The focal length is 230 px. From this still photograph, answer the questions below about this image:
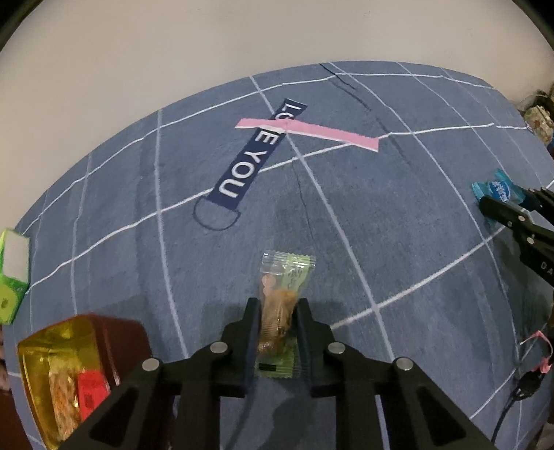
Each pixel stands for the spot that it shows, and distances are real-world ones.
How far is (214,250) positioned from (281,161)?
0.283ft

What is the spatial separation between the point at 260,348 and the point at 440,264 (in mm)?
134

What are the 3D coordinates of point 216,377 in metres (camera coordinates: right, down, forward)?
(-0.021, 0.052, 0.062)

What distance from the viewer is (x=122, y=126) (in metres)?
0.239

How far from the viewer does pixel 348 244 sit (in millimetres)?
142

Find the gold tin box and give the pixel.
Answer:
(36, 354)

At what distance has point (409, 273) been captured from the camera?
0.128 metres

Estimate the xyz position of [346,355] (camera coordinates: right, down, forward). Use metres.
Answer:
(0.025, 0.046, 0.068)

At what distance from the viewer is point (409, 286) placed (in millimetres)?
124

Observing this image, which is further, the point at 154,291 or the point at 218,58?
the point at 218,58

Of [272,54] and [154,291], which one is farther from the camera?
[272,54]

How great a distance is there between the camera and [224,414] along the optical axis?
0.100m

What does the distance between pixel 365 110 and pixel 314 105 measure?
0.178ft

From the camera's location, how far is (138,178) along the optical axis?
0.628 ft

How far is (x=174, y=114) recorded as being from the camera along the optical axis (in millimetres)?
232

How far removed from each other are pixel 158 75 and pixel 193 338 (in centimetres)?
29.1

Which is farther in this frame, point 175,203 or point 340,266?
point 175,203

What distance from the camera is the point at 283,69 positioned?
0.254 metres

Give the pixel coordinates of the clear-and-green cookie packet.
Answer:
(283, 296)
